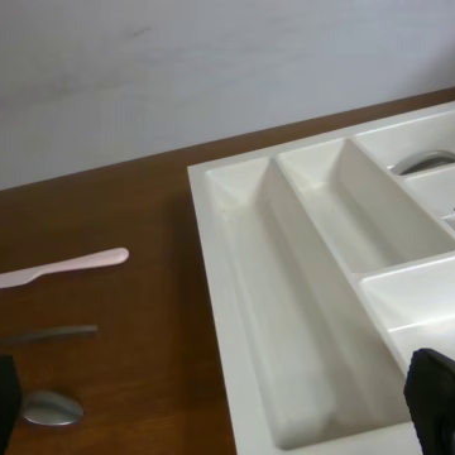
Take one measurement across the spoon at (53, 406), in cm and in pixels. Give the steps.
Physical span: about 2.2 cm
Edge pixels: (53, 392), (53, 425)
Span in pixels = 425 - 392 = 33 px
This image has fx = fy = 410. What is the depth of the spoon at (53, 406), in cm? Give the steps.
Depth = focal length * physical span / span in pixels = 410 * 2.2 / 33 = 27.3 cm
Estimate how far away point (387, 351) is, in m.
0.23
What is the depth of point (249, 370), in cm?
22.7
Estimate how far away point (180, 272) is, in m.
0.38
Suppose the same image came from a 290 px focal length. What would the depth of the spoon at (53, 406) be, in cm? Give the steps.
Depth = focal length * physical span / span in pixels = 290 * 2.2 / 33 = 19.3 cm
